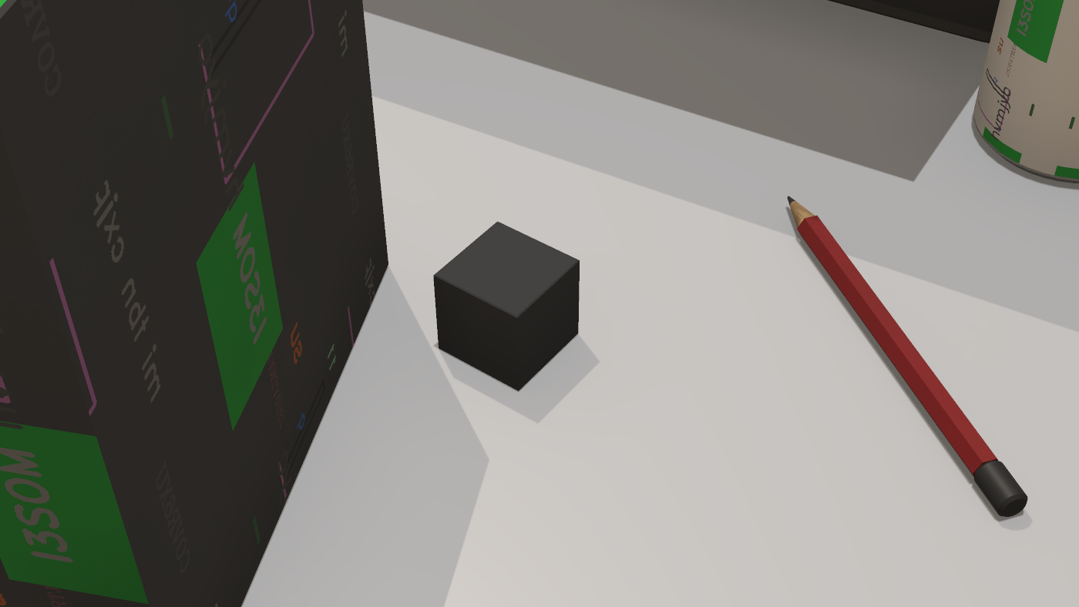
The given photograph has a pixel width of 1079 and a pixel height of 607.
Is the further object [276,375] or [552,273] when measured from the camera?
[552,273]

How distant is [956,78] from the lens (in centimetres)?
56.8

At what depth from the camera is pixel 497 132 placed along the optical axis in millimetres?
543

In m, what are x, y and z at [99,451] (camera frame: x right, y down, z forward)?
(-0.087, 0.029, 0.291)

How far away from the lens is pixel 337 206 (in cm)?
42.3

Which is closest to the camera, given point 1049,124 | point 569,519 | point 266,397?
point 266,397

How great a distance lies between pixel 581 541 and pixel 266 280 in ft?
0.370

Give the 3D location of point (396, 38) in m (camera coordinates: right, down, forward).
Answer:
(-0.057, -0.106, 0.590)

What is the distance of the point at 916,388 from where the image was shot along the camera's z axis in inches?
17.26

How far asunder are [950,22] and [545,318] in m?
0.247

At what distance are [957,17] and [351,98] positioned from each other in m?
0.274

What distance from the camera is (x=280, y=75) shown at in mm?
362

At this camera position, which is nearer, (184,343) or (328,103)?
(184,343)

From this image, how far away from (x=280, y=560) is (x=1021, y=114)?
0.295 m

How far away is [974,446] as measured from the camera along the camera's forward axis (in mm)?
418

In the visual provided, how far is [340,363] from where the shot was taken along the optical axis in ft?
1.471

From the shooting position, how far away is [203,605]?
1.181 ft
